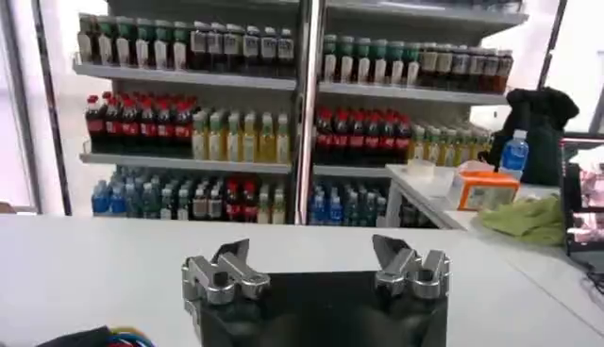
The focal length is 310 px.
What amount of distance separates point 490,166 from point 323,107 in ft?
2.610

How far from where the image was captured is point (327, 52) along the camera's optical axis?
1.312 m

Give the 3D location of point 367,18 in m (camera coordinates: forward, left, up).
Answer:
(1.437, -0.286, 0.744)

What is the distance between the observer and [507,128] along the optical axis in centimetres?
118.9

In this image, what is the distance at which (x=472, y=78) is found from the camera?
1394mm

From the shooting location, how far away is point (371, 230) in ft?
2.172

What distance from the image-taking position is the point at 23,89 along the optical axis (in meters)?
1.783

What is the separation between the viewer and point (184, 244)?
0.549m

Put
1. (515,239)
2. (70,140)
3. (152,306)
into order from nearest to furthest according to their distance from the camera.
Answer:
(152,306) → (515,239) → (70,140)

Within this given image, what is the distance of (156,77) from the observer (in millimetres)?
1262

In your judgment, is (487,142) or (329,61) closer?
(329,61)

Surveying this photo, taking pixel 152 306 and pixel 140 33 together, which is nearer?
pixel 152 306

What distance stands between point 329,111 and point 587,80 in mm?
1810

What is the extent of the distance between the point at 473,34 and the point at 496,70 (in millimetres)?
339

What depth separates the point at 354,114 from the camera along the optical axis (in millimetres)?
1407

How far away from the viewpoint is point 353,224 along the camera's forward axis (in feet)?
4.864

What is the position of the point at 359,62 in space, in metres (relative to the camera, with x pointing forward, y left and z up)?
(1.327, -0.227, 0.496)

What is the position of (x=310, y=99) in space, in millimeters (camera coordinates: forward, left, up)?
(1174, -19, 299)

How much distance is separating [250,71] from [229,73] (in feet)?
0.286

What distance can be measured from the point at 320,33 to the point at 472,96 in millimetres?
746

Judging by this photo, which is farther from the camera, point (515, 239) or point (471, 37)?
point (471, 37)

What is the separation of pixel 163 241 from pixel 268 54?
3.227 ft

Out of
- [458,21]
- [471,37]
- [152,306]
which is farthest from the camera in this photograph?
[471,37]
